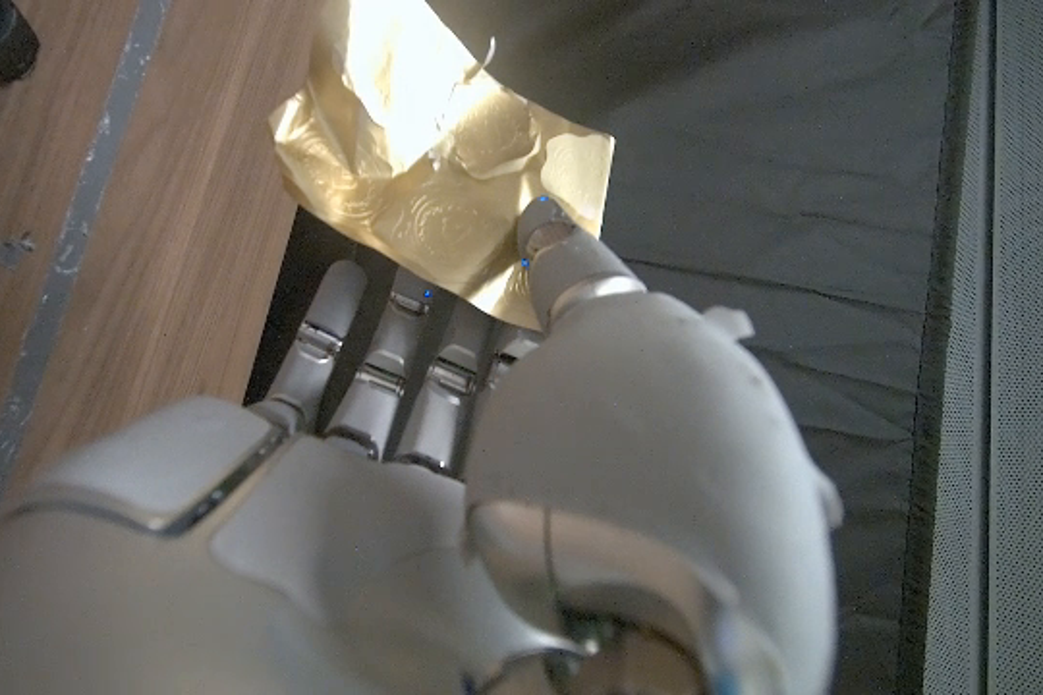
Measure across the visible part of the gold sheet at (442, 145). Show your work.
Actual size ≈ 6.3 cm
Endpoints: (375, 247), (490, 75)
Size in the image = √((490 − 375)² + (247 − 75)²) = 207 px
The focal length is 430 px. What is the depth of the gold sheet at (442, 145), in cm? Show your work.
Distance = focal length × actual size ÷ size in the image = 430 × 6.3 ÷ 207 = 13.1 cm
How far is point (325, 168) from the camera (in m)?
0.123
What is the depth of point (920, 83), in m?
0.596
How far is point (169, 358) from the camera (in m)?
0.370
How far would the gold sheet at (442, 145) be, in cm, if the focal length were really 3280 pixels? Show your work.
Distance = focal length × actual size ÷ size in the image = 3280 × 6.3 ÷ 207 = 99.8 cm
